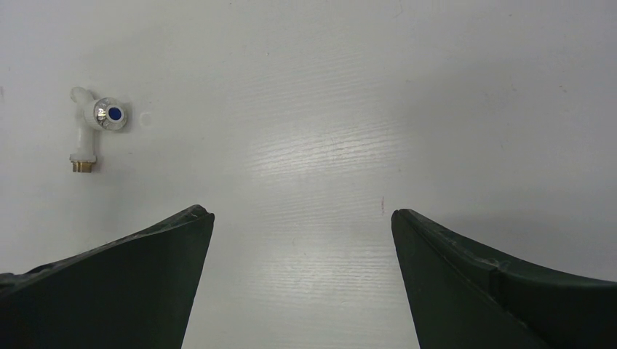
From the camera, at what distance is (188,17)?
0.36 m

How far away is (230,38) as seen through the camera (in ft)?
1.12

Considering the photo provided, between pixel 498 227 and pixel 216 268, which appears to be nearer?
pixel 498 227

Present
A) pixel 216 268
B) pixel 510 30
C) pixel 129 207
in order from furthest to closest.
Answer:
pixel 129 207 → pixel 216 268 → pixel 510 30

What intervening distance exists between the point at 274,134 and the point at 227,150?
0.189 feet

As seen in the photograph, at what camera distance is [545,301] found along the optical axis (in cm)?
5.5

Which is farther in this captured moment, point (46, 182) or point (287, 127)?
point (46, 182)

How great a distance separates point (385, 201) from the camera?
0.932 ft

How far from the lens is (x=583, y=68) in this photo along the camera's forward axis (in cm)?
23.9

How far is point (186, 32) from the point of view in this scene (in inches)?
14.15

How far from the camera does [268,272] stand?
0.32 metres

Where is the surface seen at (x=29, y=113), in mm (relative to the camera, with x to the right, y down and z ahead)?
(-398, -86, 446)

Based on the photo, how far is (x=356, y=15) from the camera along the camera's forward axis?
0.30 metres

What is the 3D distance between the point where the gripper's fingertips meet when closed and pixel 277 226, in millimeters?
174

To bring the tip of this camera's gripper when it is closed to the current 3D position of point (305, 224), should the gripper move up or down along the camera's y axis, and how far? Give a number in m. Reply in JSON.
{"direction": "down", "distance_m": 0.032}

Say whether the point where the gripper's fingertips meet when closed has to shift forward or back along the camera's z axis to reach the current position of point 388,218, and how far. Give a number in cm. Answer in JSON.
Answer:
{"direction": "forward", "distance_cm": 13.4}

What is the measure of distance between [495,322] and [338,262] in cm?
23.4

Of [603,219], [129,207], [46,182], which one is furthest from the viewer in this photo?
[46,182]

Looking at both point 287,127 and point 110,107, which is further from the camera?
point 110,107

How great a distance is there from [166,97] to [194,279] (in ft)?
0.97

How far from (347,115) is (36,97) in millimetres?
451

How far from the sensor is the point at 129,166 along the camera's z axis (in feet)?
1.26

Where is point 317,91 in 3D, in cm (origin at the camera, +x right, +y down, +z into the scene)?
(1.1, -8.0, 30.7)

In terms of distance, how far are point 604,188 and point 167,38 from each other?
0.45 metres

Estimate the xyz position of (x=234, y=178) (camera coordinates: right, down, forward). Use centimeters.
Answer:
(-7.6, 0.6, 33.5)

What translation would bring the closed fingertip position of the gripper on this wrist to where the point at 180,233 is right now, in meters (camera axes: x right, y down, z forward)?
(-0.043, 0.003, -0.037)

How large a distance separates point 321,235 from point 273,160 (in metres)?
0.09
